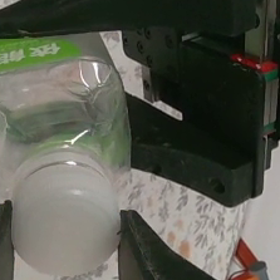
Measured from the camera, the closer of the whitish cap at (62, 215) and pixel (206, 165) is the whitish cap at (62, 215).
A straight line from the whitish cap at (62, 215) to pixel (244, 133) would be 0.103 metres long.
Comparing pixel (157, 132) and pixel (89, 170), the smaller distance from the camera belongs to pixel (89, 170).
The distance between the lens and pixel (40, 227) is 0.137 metres.
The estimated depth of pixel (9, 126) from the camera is 0.170 metres.
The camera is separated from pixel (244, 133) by 0.213 metres.
